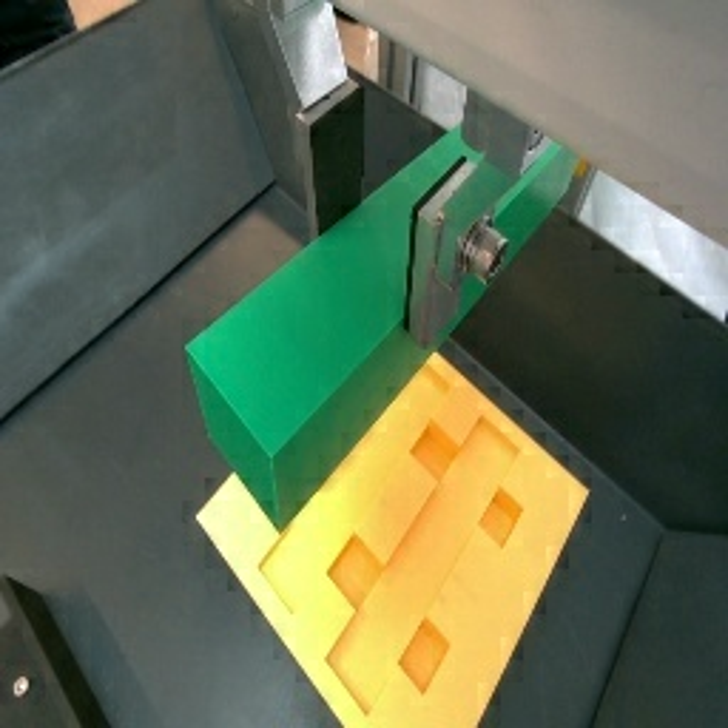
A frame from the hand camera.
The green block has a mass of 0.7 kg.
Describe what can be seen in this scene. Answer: A long green block is held by metal gripper parts above a dark grey surface. Beneath it lies a flat yellow piece with several recesses cut into it. Dark panels rise around the surface.
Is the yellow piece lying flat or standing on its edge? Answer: It is lying flat on the dark surface.
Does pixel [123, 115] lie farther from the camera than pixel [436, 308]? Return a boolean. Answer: true
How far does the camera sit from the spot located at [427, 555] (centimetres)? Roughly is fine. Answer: 35 centimeters
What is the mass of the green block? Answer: 0.7 kg
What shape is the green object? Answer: It is a long rectangular block.
